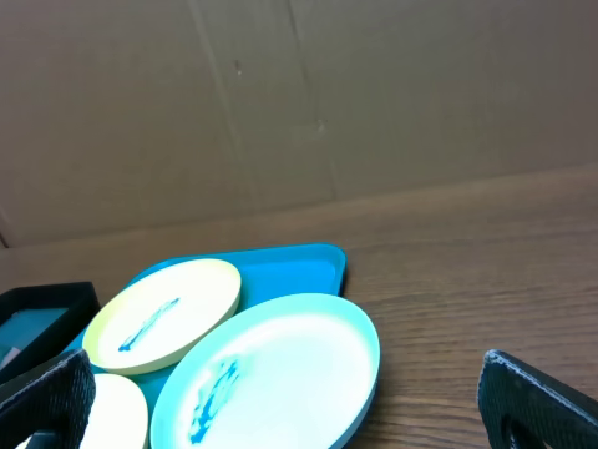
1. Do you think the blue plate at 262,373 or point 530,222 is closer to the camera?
The blue plate at 262,373
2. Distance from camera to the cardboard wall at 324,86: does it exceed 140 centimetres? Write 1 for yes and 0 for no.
0
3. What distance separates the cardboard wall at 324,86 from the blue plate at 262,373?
40.7 centimetres
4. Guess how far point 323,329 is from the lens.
35.8 centimetres
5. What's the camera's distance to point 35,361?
42.3 centimetres
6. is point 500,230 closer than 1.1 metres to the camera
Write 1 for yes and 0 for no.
1
